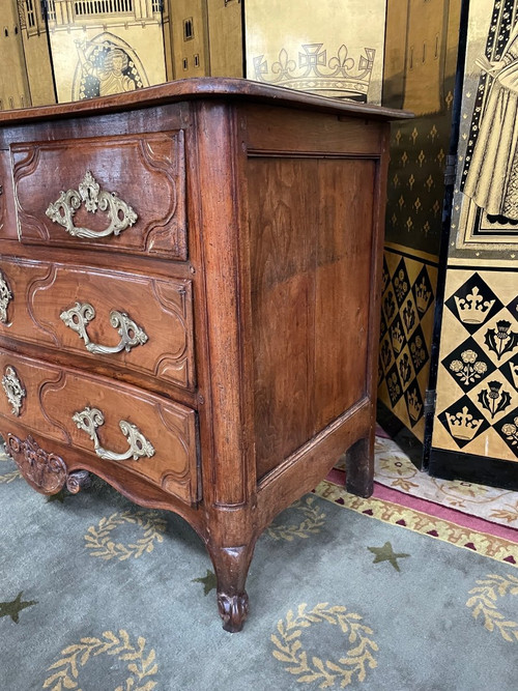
Prompt: Let me know the depth of the scrolled foot @ (233, 610).
Response: It's about 4.3 ft away.

Prompt: Tell me the distance between the camera and the carved drawer front @ (104, 193).
Response: Roughly 4.0 ft from the viewpoint.

Prompt: Identify whichever of the wood grain panel @ (308, 294) and point (445, 290) lies farther from the camera.
Response: Point (445, 290) is the farther one.

Prompt: Say the depth of point (17, 581).
Response: Roughly 4.7 ft.

Prompt: Is point (270, 335) in excess of 3 ft from the lens? True or false?
Response: True.

Prompt: I want to know how far point (205, 386) is from the camera.
Response: Roughly 4.0 ft.

Prompt: Now find how far the scrolled foot @ (233, 610) is from the wood grain panel @ (308, 294).
Response: Around 1.8 ft, point to point.

